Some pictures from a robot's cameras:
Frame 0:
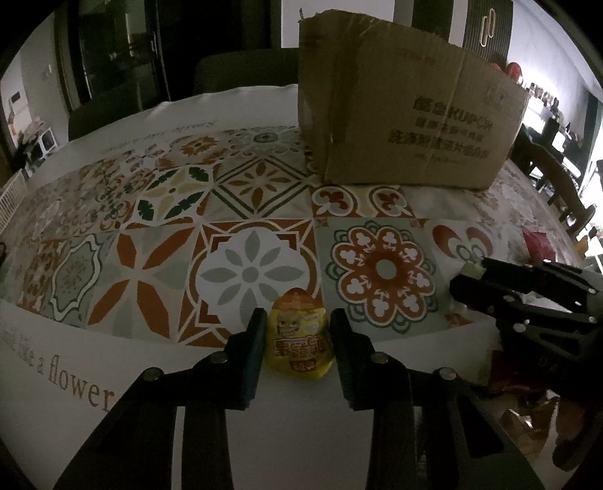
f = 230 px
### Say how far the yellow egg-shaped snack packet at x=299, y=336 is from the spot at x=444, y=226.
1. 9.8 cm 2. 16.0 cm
2.

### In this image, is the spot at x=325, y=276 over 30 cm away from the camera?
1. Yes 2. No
2.

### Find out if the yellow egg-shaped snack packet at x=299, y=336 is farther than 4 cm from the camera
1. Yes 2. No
1.

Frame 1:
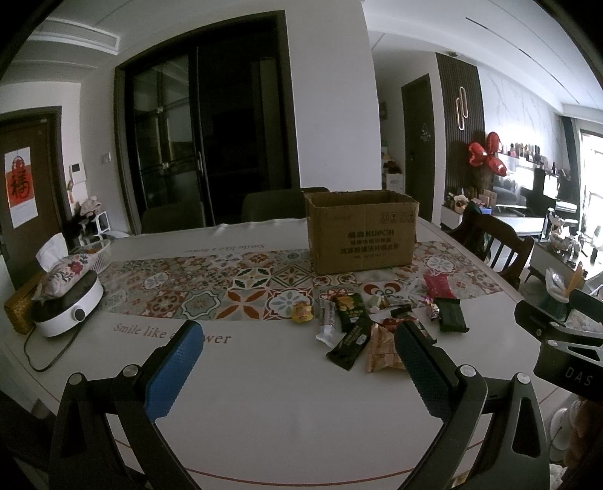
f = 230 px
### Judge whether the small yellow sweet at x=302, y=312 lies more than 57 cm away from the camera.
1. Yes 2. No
2.

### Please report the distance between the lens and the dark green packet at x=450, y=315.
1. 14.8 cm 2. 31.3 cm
2.

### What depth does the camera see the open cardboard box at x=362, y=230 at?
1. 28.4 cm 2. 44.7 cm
2.

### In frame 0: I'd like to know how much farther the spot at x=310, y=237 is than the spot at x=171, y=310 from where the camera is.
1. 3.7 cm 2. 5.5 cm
1.

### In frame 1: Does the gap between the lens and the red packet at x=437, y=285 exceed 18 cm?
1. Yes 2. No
1.

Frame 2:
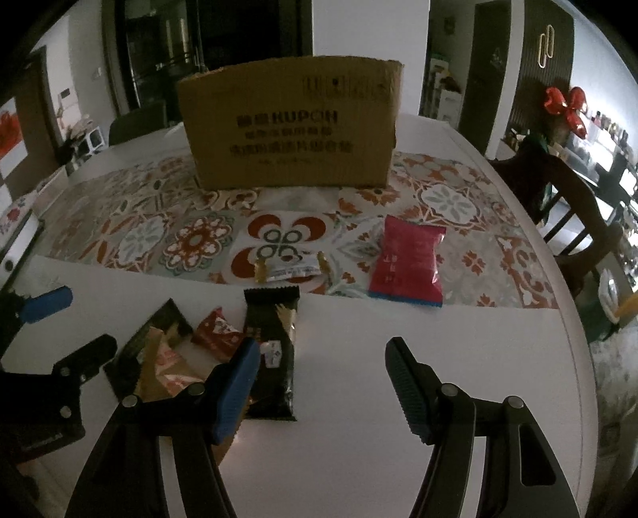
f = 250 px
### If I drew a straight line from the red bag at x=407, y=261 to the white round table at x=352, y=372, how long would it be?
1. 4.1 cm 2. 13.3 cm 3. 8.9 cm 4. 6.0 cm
3.

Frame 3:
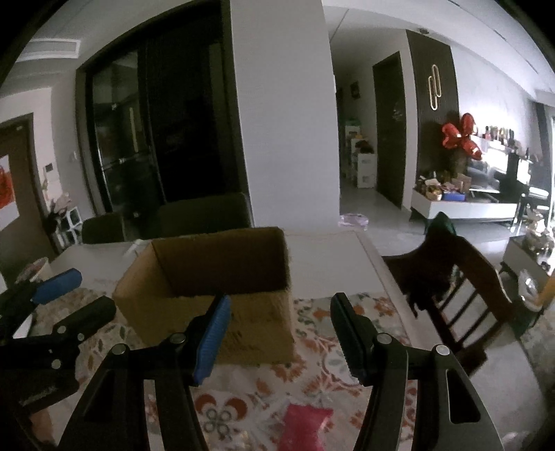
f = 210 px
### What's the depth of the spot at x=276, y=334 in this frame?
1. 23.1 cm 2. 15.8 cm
1.

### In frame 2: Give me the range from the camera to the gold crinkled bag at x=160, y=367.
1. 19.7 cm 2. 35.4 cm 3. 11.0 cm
3.

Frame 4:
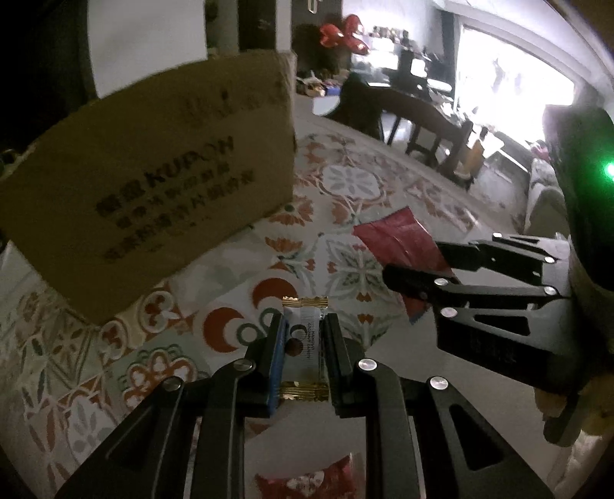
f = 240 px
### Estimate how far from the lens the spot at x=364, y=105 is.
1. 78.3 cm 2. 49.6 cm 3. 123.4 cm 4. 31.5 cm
2.

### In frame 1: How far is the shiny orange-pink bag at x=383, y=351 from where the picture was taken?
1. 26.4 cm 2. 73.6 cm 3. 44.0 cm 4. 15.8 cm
1.

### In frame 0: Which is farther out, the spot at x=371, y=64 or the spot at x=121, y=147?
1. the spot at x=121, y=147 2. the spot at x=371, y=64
1.

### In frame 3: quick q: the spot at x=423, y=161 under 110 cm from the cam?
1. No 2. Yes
1.

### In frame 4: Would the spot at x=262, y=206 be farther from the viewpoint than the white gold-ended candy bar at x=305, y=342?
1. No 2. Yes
2.

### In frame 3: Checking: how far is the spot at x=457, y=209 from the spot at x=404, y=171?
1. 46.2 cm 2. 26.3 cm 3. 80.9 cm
3.

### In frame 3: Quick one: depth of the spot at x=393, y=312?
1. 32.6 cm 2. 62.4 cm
1.

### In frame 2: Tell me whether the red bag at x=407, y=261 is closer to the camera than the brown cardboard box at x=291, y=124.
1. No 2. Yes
2.

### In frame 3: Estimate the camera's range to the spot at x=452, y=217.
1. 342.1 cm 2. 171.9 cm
2.

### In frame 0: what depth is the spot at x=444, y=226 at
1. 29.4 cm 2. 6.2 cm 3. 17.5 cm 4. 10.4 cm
3.

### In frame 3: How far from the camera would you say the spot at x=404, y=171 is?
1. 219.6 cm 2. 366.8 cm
1.

